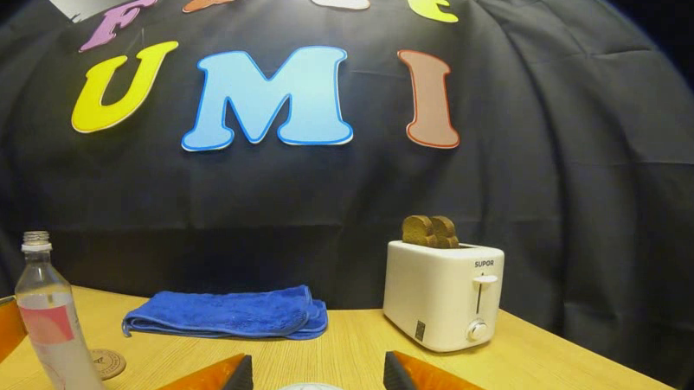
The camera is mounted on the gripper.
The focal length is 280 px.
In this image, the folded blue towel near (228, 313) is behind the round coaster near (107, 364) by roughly 19.9 cm.
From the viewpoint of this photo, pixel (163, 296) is 43.0 cm away.
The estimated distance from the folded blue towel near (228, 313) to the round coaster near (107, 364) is 22.5 cm.
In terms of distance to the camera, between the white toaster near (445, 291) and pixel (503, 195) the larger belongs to pixel (503, 195).
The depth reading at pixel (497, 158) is 62.6 cm.
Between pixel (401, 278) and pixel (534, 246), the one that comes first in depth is pixel (401, 278).
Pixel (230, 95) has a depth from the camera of 53.5 cm.
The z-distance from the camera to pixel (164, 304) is 38.5 cm.
